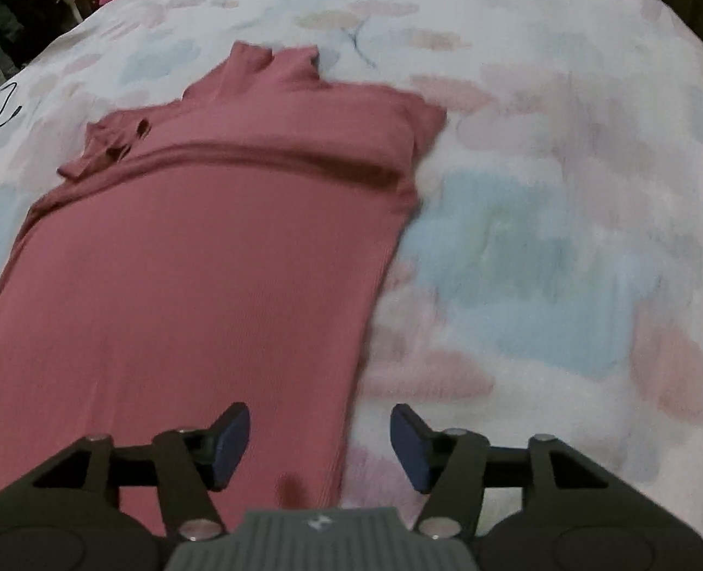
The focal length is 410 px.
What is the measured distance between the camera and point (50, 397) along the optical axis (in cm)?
20.7

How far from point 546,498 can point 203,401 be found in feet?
0.60

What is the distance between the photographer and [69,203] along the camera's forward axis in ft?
1.09

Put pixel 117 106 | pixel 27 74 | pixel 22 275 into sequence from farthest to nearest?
1. pixel 27 74
2. pixel 117 106
3. pixel 22 275

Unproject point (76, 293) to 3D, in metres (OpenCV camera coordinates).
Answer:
(-0.202, 0.002, 0.254)

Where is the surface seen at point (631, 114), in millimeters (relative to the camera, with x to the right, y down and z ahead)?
(309, -192, 344)

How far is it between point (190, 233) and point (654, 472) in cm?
32.9

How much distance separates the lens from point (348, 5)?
542 millimetres

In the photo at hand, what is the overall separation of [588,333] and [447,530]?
19.6cm

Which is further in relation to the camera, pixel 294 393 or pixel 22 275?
pixel 22 275

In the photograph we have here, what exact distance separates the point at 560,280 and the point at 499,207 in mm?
72

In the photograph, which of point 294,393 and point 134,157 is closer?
point 294,393

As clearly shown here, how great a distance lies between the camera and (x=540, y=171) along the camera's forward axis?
0.30 meters

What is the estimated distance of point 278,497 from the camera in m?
0.17

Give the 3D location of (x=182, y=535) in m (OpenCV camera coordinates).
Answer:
(-0.026, 0.039, 0.051)

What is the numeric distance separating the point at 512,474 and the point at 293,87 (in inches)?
16.07

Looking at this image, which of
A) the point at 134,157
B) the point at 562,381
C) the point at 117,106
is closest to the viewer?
the point at 562,381

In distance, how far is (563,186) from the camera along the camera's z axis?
0.954 feet

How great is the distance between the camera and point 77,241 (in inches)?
11.37

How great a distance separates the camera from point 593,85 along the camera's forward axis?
1.185 feet

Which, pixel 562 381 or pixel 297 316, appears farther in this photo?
pixel 297 316

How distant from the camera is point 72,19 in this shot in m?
1.70

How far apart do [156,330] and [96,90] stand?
0.54 m
